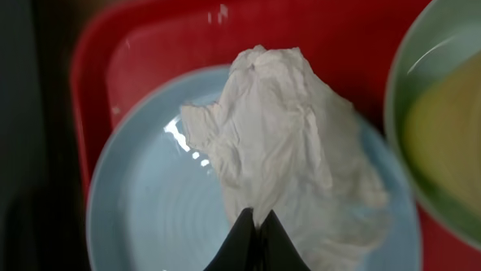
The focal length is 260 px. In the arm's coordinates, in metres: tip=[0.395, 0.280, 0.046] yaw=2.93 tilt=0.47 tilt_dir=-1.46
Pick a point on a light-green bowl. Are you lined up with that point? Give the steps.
Light-green bowl: pixel (470, 15)
Spot straight below the gripper: (272, 189)
Gap right in the picture ≈ 0.095 m
Gap up in the picture ≈ 0.087 m
Picture right, in the arm's axes = (cos(yaw), sin(yaw)) = (cos(2.93), sin(2.93)) = (-0.978, 0.210)
Picture up, in the arm's axes = (-sin(yaw), cos(yaw)) = (-0.210, -0.978)
Move = gap right · picture right + gap up · picture up = 0.095 · (-0.978, 0.210) + 0.087 · (-0.210, -0.978) = (-0.111, -0.065) m
Goal = tip + move = (0.395, 0.280) + (-0.111, -0.065) = (0.284, 0.215) m
Distance to move = √((-0.111)² + (-0.065)²) = 0.129 m
Lined up (within 0.02 m)? 0.129 ≥ 0.02, so no
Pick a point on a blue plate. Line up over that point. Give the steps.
Blue plate: pixel (158, 225)
Spot straight below the gripper: (272, 189)
Gap right in the picture ≈ -0.065 m
Gap up in the picture ≈ -0.022 m
Picture right, in the arm's axes = (cos(yaw), sin(yaw)) = (cos(2.93), sin(2.93)) = (-0.978, 0.210)
Picture up, in the arm's axes = (-sin(yaw), cos(yaw)) = (-0.210, -0.978)
Move = gap right · picture right + gap up · picture up = -0.065 · (-0.978, 0.210) + (-0.022) · (-0.210, -0.978) = (0.068, 0.008) m
Goal = tip + move = (0.395, 0.280) + (0.068, 0.008) = (0.463, 0.288) m
Distance to move = √(0.068² + 0.008²) = 0.068 m
Lined up already (within 0.02 m)? 0.068 ≥ 0.02, so no
